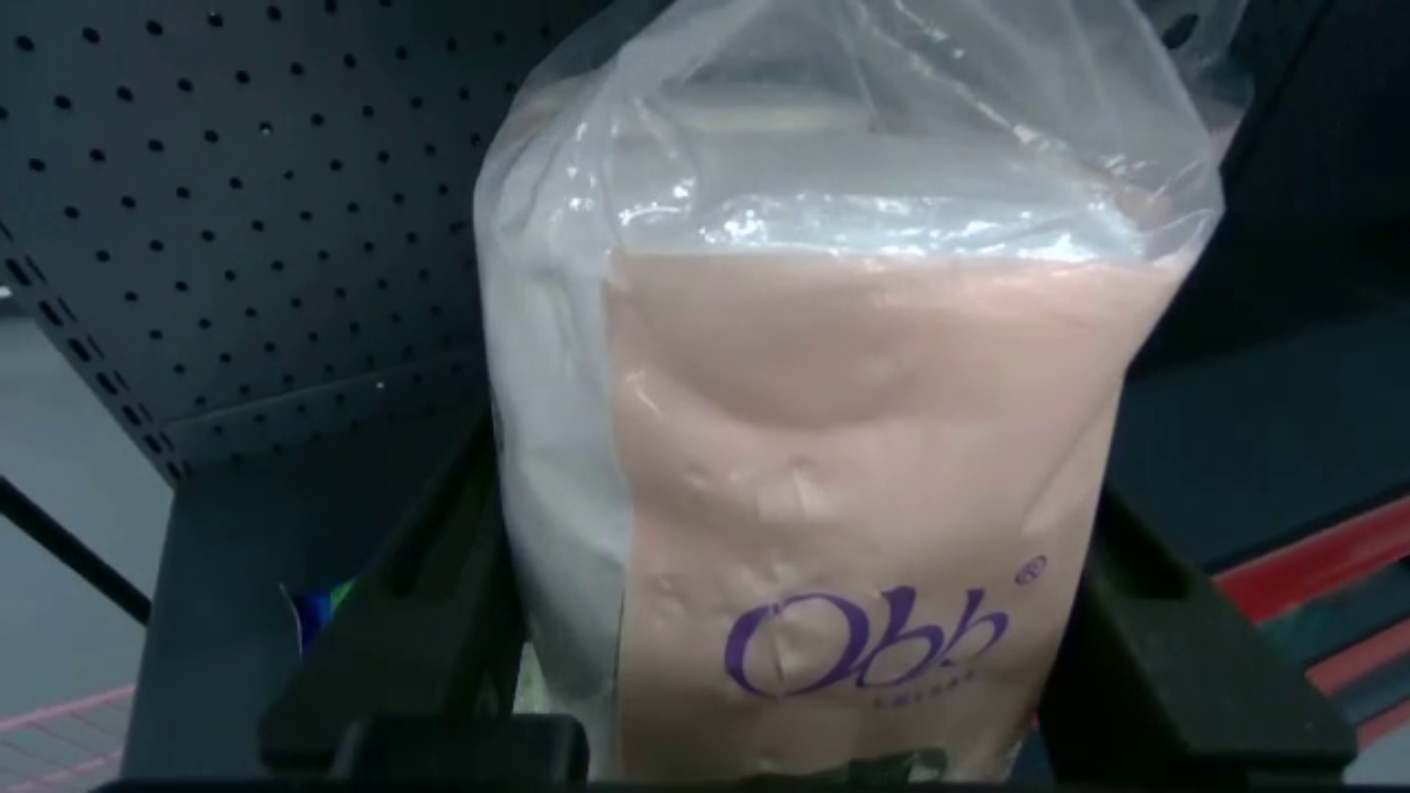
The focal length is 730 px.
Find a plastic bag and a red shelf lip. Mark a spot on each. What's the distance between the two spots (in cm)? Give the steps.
Plastic bag: at (849, 210), depth ~ 6.8 cm
Red shelf lip: at (1329, 560), depth ~ 42.3 cm
Gap across the image ~ 35.9 cm
Depth gap = 42.3 - 6.8 = 35.5 cm
Distance = sqrt(gap across the image**2 + depth gap**2) = sqrt(35.9**2 + 35.5**2) = 50.5 cm
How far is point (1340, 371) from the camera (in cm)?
53.3
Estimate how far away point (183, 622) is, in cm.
38.8
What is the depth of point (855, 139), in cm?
7.3
